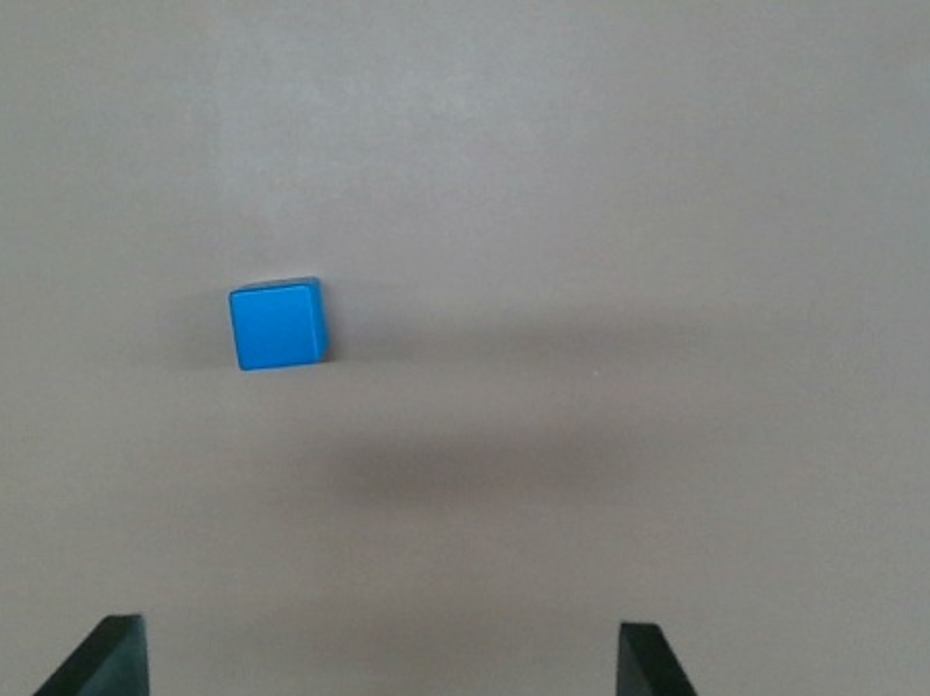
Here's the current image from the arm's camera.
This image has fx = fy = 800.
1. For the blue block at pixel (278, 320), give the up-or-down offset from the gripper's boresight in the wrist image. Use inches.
Up by 1.5 in.
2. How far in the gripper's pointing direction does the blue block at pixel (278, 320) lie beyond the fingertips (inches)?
13.1 in.
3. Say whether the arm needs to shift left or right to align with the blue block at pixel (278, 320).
Left.
